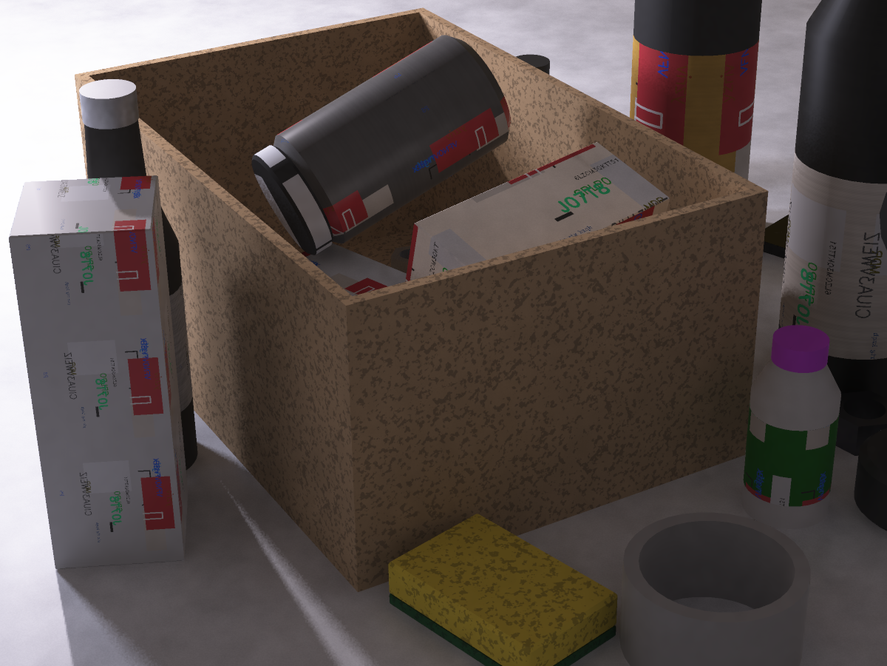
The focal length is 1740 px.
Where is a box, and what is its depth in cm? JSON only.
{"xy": [102, 368], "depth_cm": 88.3}
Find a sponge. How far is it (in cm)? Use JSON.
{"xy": [502, 597], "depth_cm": 86.9}
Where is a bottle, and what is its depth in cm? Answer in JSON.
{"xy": [792, 432], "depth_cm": 93.5}
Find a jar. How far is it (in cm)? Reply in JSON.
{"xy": [383, 143], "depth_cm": 101.6}
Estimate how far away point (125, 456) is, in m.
0.909
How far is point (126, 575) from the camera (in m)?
0.933
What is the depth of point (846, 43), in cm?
96.9
